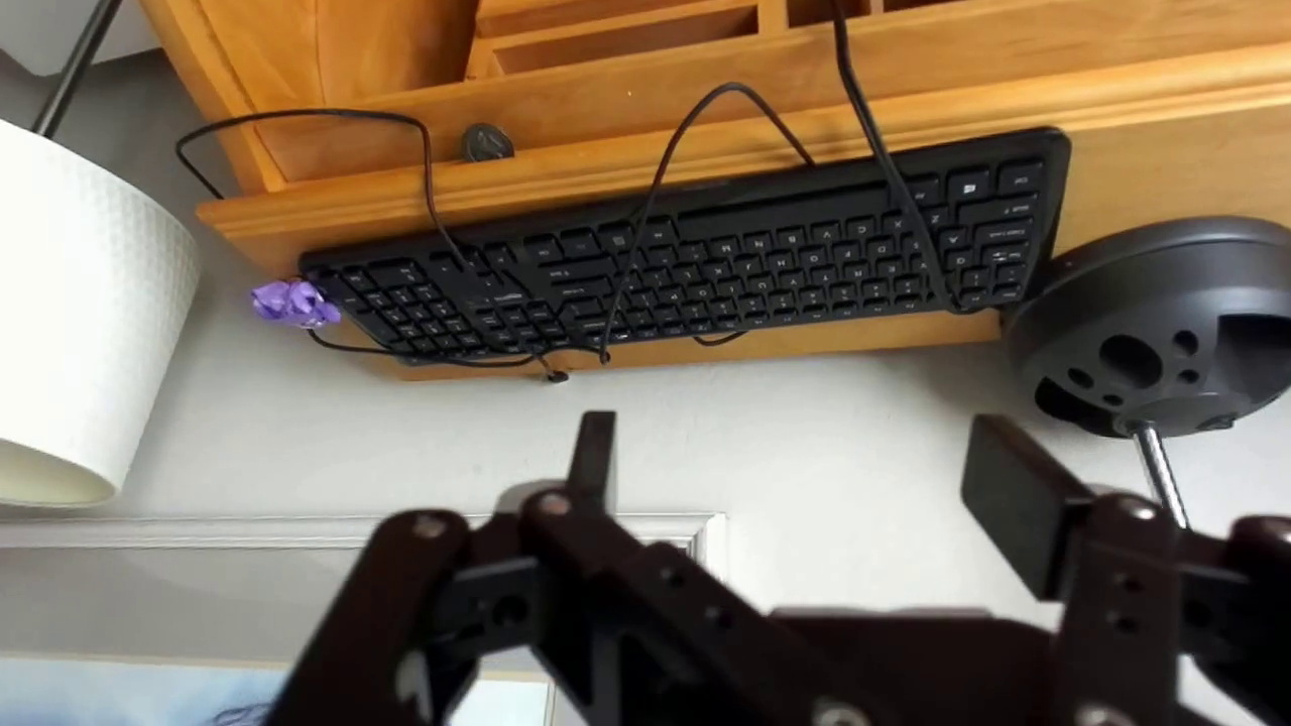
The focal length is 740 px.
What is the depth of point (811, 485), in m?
0.58
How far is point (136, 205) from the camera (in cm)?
60.8
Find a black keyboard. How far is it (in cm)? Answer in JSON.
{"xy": [782, 248], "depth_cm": 42.9}
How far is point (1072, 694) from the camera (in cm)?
7.2
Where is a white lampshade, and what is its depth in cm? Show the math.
Position in the image: (96, 248)
Edge pixels: (99, 167), (99, 502)
Size in pixels = 502 - 167 = 335 px
Real size: about 27.4 cm
Depth = focal length * real size / size in pixels = 740 * 27.4 / 335 = 60.5 cm
